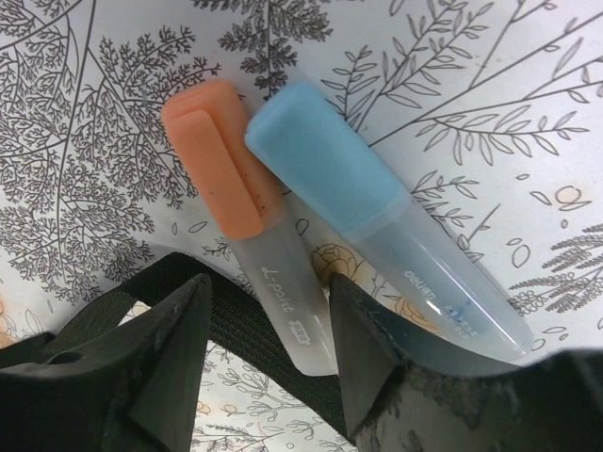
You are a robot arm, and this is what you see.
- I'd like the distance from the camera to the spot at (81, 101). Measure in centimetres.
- About 12.7 centimetres.
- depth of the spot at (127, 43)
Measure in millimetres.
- Depth: 115 millimetres.
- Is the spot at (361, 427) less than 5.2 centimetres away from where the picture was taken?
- nope
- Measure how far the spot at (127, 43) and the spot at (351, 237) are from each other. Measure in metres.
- I get 0.086 metres.
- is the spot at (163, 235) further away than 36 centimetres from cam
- nope
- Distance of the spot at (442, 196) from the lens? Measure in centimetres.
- About 12.7 centimetres from the camera.
